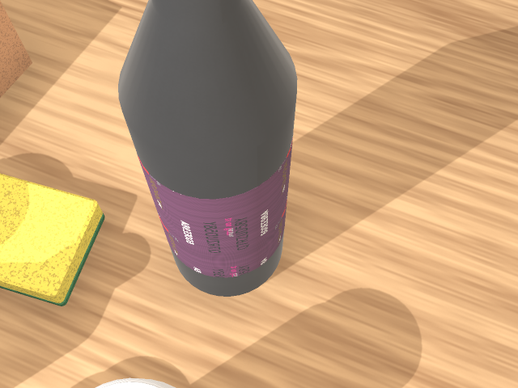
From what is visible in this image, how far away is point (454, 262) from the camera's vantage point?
42.6 centimetres

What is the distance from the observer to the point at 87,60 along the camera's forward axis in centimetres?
50.1

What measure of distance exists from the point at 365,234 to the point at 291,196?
0.193 feet

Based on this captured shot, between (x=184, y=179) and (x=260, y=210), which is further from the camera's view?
(x=260, y=210)

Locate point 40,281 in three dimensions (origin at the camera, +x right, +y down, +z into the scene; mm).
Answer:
(-138, 55, 393)

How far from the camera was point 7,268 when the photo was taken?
0.397 metres

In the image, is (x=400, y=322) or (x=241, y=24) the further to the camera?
(x=400, y=322)

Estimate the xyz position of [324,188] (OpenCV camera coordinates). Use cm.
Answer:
(4.7, -0.4, 45.0)

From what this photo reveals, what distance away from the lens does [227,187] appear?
272 mm

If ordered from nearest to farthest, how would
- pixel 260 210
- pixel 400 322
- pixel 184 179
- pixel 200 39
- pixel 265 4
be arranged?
pixel 200 39
pixel 184 179
pixel 260 210
pixel 400 322
pixel 265 4

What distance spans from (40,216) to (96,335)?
3.42 inches

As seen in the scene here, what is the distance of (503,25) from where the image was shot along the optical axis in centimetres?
51.7

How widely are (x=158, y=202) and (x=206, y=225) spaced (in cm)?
2.9

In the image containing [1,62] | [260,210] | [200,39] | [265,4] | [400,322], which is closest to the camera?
[200,39]

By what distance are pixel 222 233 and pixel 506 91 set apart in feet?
0.952

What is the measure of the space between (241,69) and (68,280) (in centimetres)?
23.5

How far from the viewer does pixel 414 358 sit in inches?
15.64

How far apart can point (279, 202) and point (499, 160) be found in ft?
0.710

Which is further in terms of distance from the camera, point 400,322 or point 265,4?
point 265,4

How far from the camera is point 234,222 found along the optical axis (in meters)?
0.307

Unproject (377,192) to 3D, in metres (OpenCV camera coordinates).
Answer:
(0.085, -0.001, 0.449)

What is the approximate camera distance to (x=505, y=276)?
0.421m

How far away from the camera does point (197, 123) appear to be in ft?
0.777
